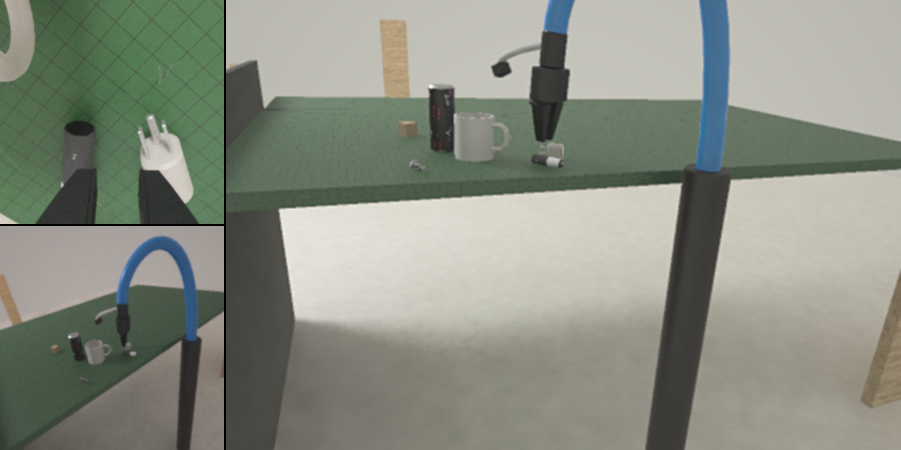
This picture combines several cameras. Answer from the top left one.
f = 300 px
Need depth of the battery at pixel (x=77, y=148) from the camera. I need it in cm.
16.9 cm
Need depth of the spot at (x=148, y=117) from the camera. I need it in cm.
16.5 cm
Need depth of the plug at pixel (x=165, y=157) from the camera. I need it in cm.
15.9 cm
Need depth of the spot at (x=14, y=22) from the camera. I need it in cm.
12.9 cm
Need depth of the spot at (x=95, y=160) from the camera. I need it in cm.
19.5 cm
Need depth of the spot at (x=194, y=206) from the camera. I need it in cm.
21.0 cm
